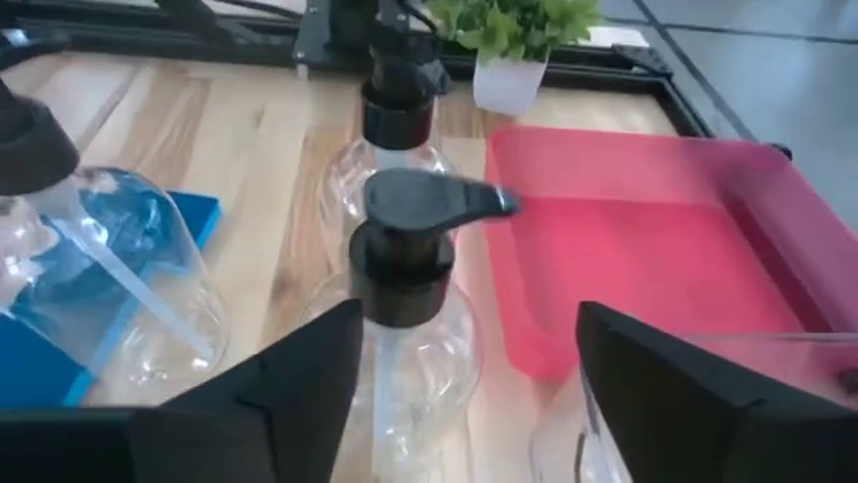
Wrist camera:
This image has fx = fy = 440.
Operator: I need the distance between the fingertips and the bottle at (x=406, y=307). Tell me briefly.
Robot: About 3.3 cm from the bottle at (x=406, y=307).
